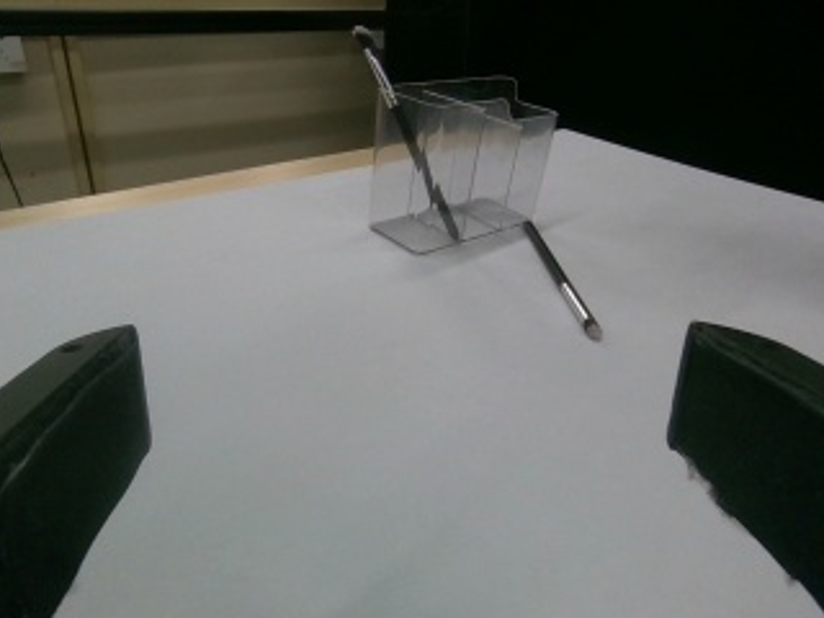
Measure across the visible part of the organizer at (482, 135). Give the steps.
Physical size ≈ 11.8 cm
Edges: (463, 81), (463, 240)
Apparent size = 240 - 81 = 159 px
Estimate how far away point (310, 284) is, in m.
0.340
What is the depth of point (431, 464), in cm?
22.5
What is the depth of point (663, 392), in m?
0.273
